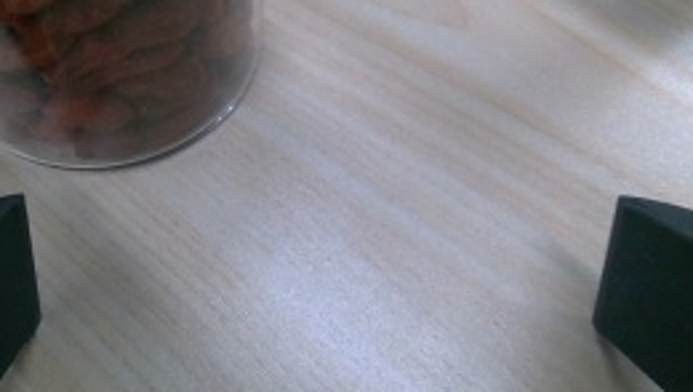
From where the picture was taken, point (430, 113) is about 16 centimeters away.
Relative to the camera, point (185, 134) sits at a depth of 14 centimeters.
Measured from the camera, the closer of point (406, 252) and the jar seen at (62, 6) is the jar seen at (62, 6).
